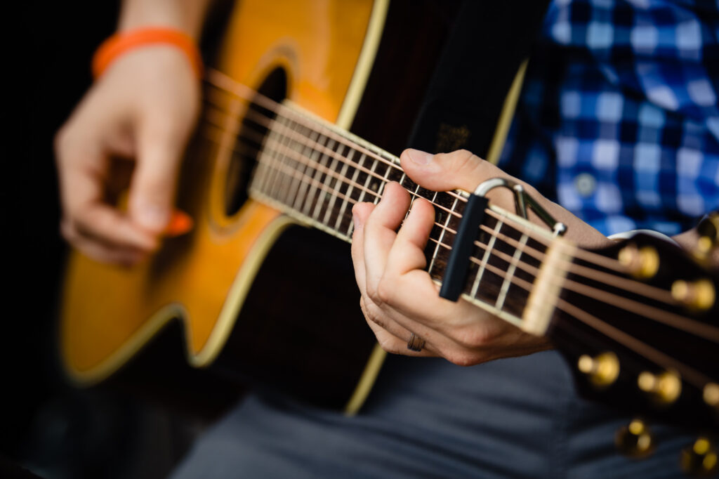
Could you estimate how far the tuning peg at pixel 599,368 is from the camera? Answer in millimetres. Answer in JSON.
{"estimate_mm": 314}
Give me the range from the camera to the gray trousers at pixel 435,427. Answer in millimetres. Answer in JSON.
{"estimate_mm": 604}
